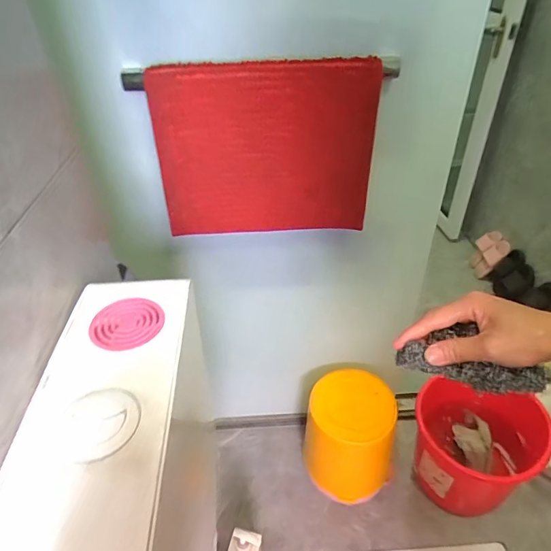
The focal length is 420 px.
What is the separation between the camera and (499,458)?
114.3 cm

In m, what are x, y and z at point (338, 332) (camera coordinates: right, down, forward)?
(0.187, 0.169, 1.255)

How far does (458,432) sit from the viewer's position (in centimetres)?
116.5

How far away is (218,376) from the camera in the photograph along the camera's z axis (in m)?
1.301

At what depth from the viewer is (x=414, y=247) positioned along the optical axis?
1.072 meters

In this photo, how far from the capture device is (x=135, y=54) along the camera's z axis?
46.20 inches

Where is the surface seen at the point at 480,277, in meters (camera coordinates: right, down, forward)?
(1.072, 0.009, 2.203)

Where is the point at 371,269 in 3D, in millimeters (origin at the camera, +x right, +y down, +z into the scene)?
(248, -15, 1093)

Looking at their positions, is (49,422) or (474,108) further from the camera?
(474,108)

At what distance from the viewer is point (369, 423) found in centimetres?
107.5

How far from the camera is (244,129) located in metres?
0.757

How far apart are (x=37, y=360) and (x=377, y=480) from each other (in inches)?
44.57

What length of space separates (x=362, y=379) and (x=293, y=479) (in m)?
0.410

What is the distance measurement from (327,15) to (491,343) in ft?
1.950

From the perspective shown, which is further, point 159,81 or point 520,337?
point 159,81

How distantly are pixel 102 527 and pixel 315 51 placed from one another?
87.1 centimetres

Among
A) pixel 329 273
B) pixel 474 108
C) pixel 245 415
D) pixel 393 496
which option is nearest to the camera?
pixel 329 273

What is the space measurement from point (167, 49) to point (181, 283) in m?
0.923

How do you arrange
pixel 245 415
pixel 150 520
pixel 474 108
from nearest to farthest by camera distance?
pixel 150 520 → pixel 245 415 → pixel 474 108

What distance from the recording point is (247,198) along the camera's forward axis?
33.30 inches

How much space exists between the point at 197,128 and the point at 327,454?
0.969 m

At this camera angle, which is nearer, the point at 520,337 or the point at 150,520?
the point at 150,520

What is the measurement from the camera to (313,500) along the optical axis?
1.245 meters
